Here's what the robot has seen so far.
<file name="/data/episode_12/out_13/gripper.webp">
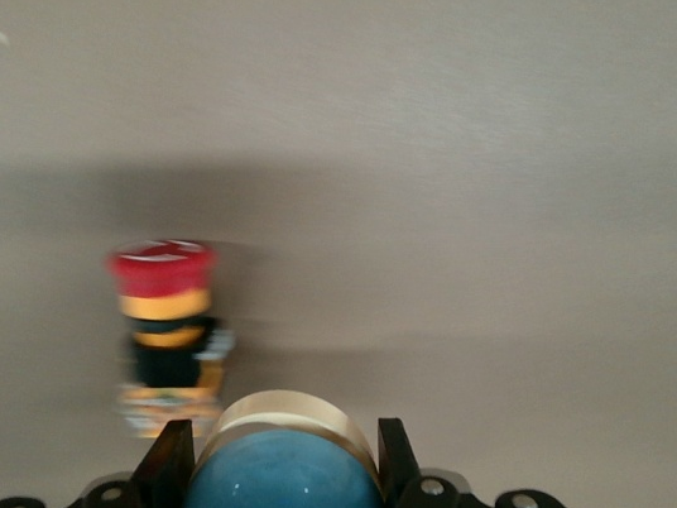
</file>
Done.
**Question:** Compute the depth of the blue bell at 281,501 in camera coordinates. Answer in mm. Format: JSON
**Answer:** {"result_mm": 119}

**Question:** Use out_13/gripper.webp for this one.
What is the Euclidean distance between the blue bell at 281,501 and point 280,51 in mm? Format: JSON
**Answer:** {"result_mm": 160}

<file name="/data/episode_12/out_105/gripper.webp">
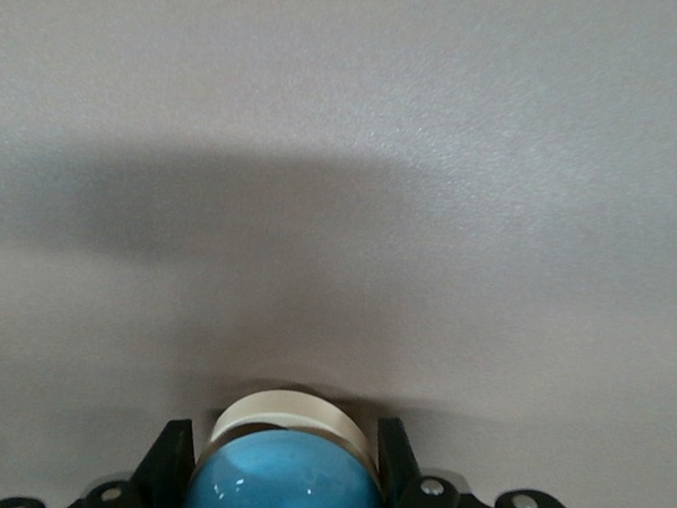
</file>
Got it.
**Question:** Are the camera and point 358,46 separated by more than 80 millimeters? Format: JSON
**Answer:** {"result": true}

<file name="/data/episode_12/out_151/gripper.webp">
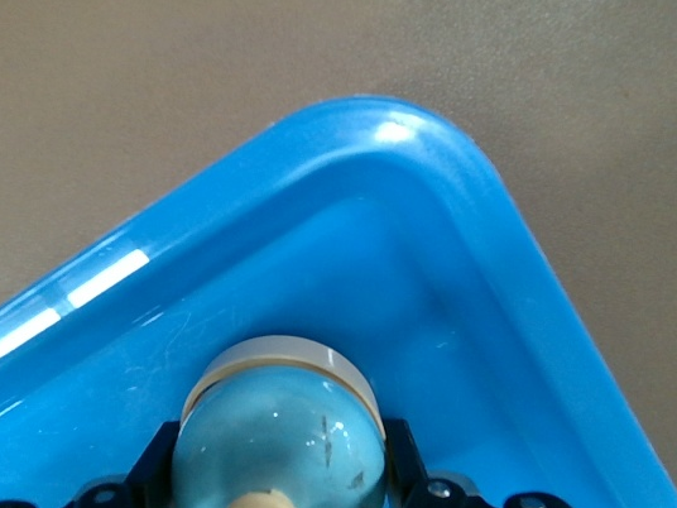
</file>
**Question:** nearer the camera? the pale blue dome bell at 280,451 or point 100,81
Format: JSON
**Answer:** {"result": "pale blue dome bell at 280,451"}

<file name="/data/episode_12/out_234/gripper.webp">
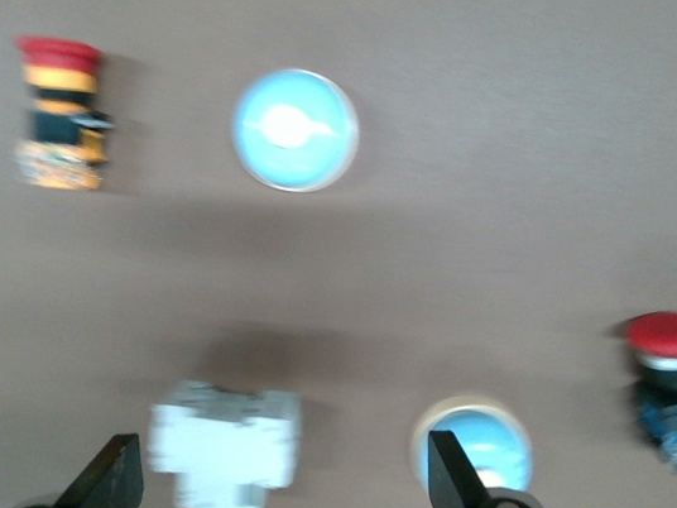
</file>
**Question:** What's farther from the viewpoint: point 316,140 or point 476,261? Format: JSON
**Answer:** {"result": "point 476,261"}

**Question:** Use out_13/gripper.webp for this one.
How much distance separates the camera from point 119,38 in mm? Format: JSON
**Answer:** {"result_mm": 188}

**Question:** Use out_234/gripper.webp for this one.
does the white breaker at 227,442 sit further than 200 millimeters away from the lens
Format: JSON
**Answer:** {"result": true}

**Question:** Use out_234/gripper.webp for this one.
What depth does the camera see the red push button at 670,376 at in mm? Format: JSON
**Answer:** {"result_mm": 256}

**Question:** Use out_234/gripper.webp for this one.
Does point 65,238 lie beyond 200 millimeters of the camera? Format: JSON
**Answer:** {"result": true}

